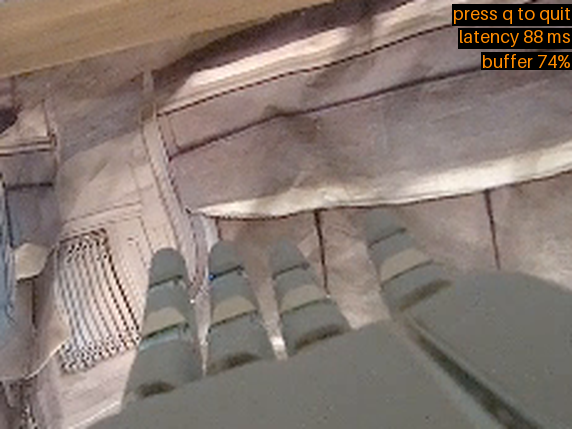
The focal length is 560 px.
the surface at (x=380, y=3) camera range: 64 cm.
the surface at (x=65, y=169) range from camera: 74 cm.
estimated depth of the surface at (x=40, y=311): 81 cm.
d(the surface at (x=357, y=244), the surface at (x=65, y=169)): 41 cm.
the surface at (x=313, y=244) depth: 67 cm.
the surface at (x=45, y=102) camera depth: 78 cm.
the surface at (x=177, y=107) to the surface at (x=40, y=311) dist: 37 cm.
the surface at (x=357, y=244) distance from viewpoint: 66 cm.
